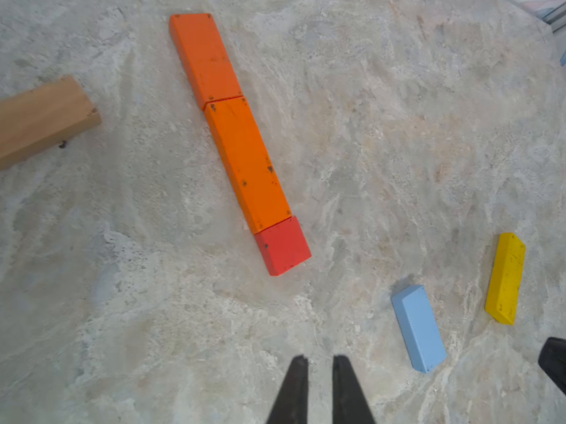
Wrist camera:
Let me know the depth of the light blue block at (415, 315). 25.9 cm
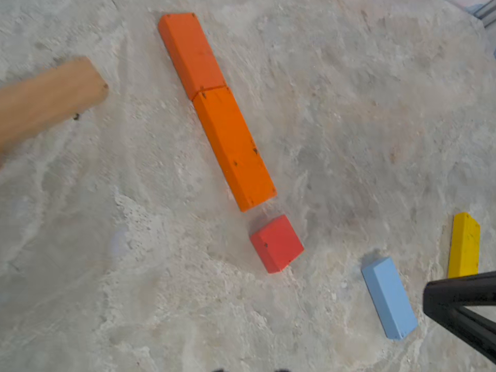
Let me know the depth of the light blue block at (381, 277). 30.3 cm
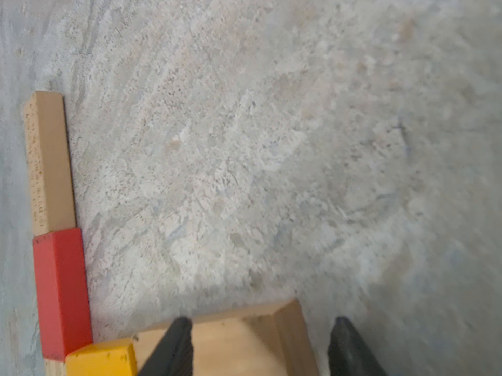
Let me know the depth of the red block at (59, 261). 18.0 cm
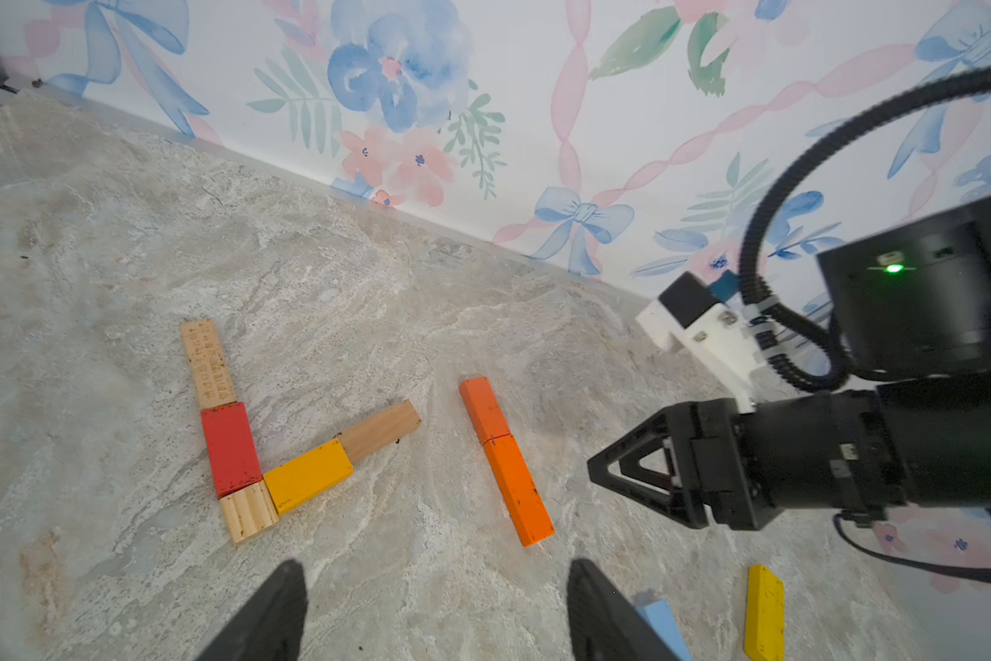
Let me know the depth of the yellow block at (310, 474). 30.7 cm
